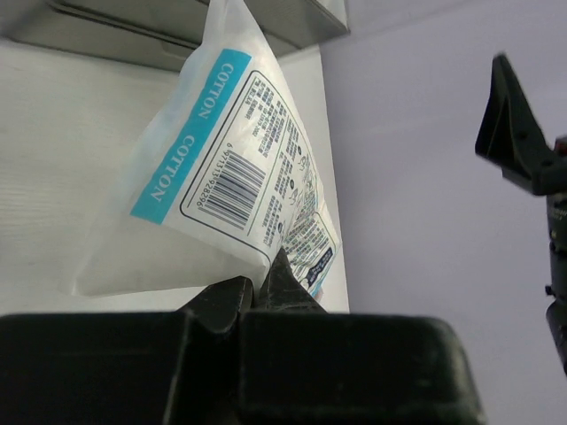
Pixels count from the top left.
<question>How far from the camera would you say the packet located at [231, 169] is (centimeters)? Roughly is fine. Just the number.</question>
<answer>11</answer>
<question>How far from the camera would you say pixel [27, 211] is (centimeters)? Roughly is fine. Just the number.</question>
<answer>22</answer>
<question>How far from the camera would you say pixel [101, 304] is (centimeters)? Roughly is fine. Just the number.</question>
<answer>26</answer>
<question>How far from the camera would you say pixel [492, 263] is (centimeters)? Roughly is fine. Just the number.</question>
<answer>67</answer>
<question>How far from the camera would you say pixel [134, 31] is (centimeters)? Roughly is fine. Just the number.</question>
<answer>23</answer>
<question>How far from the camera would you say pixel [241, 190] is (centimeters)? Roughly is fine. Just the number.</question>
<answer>11</answer>
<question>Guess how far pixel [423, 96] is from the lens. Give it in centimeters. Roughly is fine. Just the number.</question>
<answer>71</answer>
